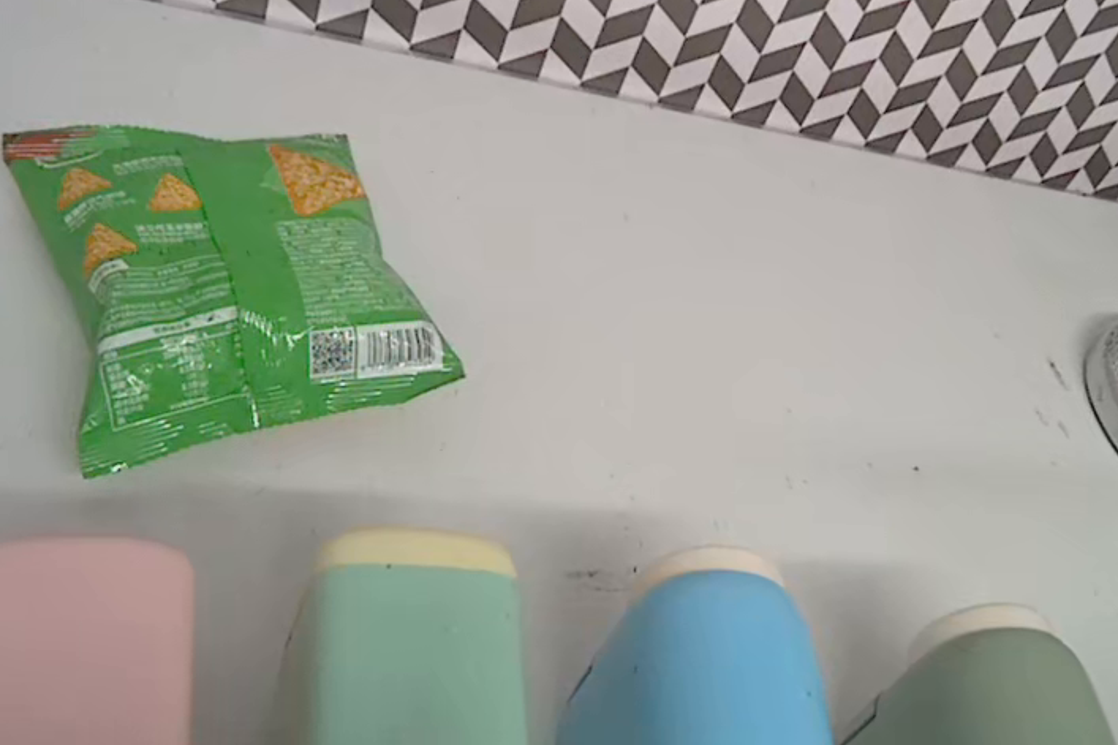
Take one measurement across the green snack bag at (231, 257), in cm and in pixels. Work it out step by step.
Physical size ~ 11.0 cm
Opposite edges: (202, 136), (273, 427)
Size in the image = sqrt((273 - 202)**2 + (427 - 136)**2) = 300 px
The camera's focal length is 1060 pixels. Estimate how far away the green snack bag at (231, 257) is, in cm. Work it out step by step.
Distance = focal length * physical size / size in the image = 1060 * 11.0 / 300 = 38.9 cm
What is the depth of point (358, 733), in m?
0.24
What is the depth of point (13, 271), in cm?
39.1
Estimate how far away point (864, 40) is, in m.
0.63
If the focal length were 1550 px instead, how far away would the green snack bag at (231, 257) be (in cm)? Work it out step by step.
Distance = focal length * physical size / size in the image = 1550 * 11.0 / 300 = 56.8 cm
